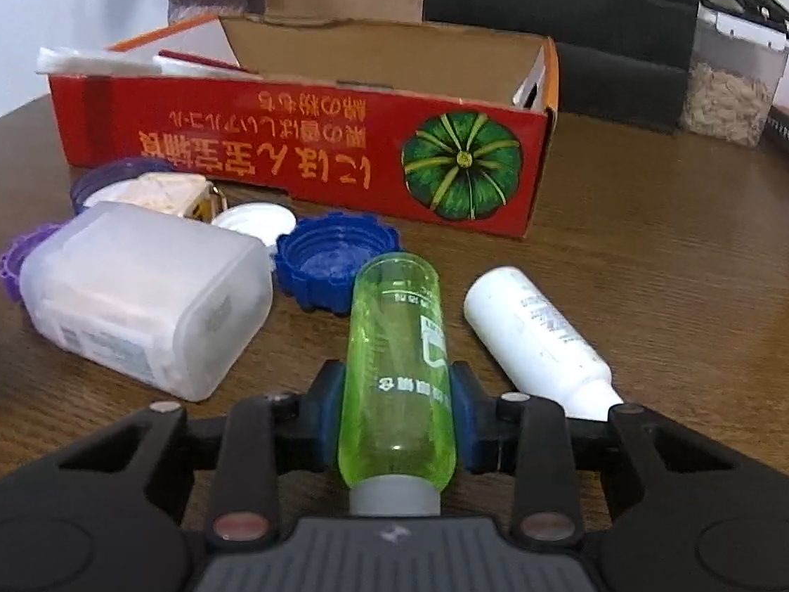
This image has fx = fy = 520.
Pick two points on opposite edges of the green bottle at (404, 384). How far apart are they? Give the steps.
Real size ≈ 2.6 cm
Endpoints: (346, 384), (449, 384)
Size in the image = 449 − 346 = 103 px
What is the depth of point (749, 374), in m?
0.19
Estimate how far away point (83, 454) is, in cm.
6.8
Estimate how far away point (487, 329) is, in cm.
18.4
